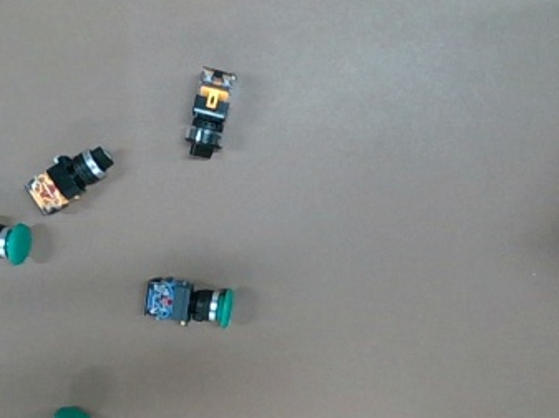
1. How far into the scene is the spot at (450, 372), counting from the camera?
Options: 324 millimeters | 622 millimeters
622 millimeters
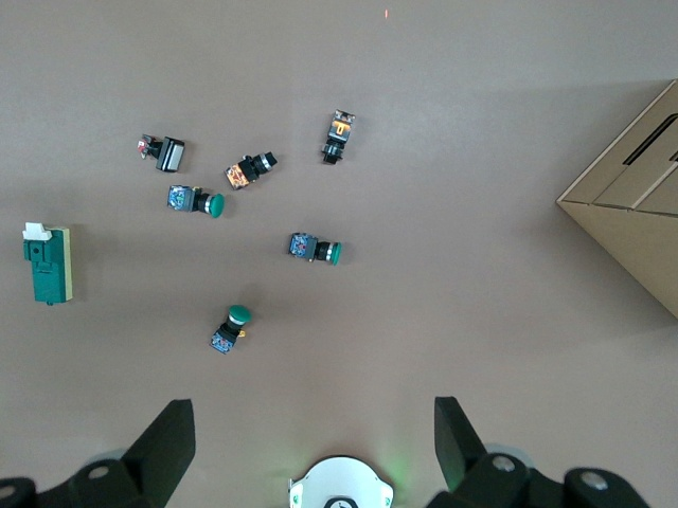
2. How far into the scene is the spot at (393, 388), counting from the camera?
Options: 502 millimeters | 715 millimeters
715 millimeters
